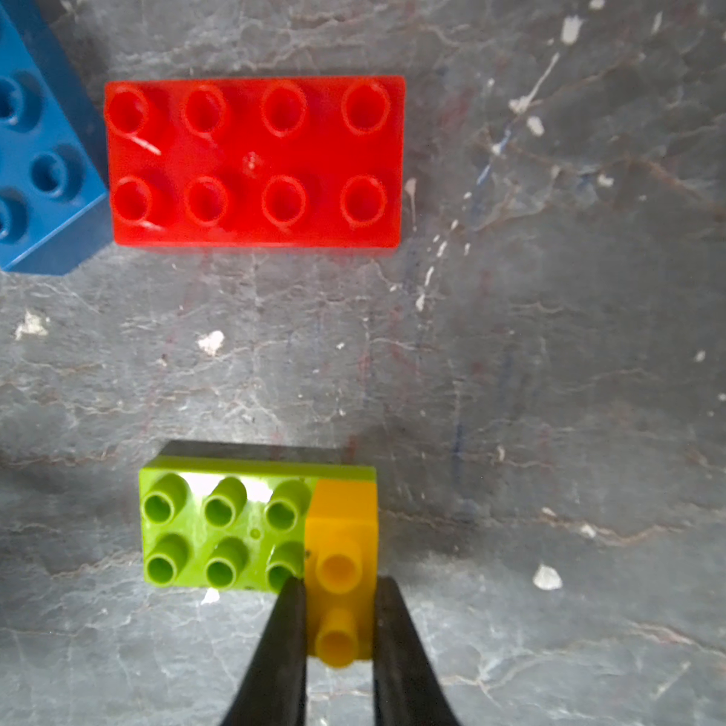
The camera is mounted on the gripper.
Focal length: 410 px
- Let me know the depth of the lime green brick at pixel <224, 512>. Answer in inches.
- 4 in
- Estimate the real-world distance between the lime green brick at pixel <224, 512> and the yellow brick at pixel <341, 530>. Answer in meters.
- 0.04 m
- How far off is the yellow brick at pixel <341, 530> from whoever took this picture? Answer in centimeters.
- 9 cm
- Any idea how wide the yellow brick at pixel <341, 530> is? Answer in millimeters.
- 15 mm
